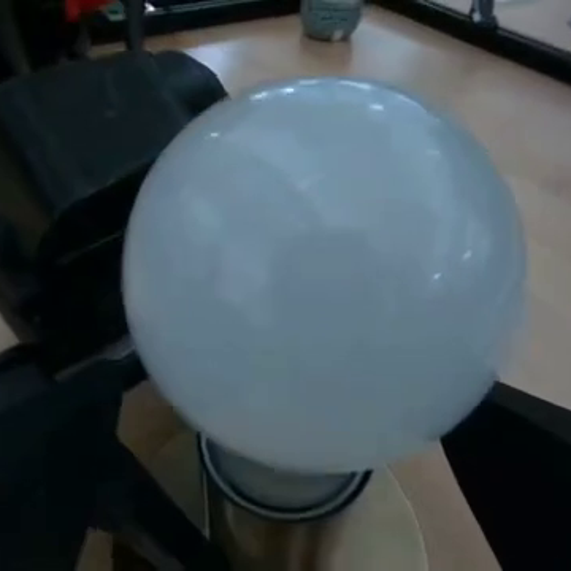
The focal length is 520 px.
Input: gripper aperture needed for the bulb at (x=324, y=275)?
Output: Roughly 0.055 meters.
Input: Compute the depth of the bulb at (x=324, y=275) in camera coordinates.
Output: Roughly 0.062 meters.
